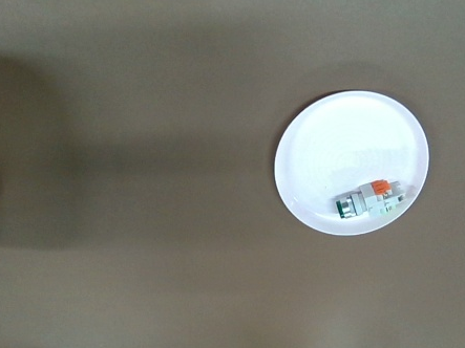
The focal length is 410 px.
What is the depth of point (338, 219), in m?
0.531
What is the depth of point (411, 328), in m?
0.633
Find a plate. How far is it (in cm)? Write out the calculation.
Location: (353, 138)
Edge pixels: (281, 198), (421, 128)
Size in the image = √((421 − 281)² + (198 − 128)²) = 157 px
Physical size ≈ 18.6 cm
Depth = focal length × physical size ÷ size in the image = 410 × 18.6 ÷ 157 = 48.6 cm
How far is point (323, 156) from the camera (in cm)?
49.6
